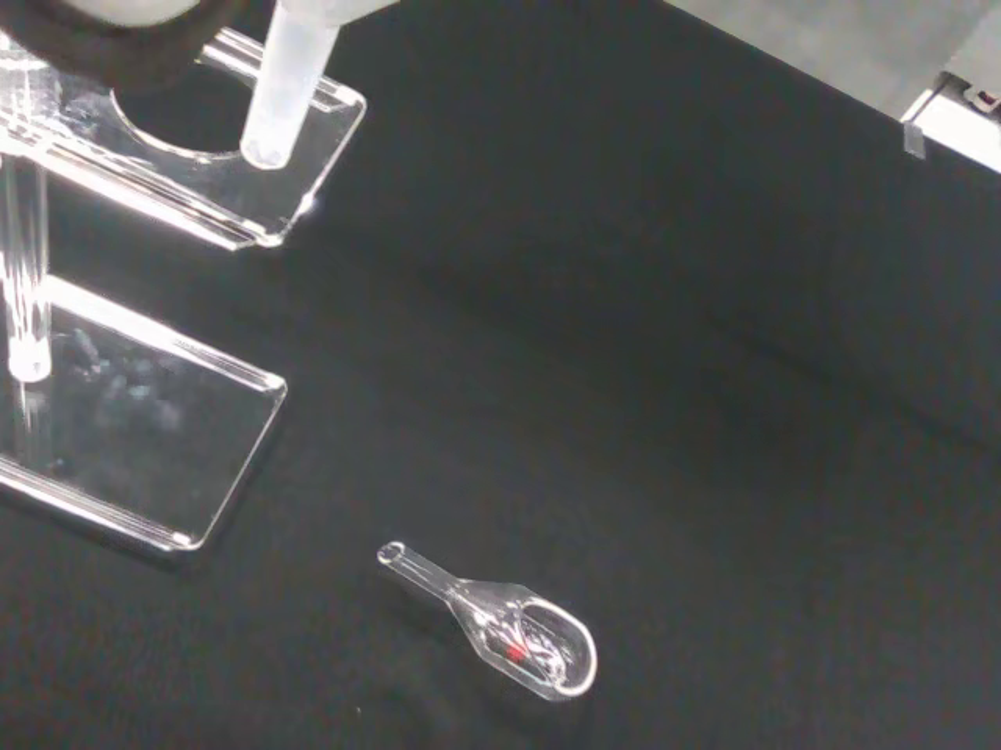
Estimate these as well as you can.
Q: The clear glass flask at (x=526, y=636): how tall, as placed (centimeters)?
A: about 2.0 cm
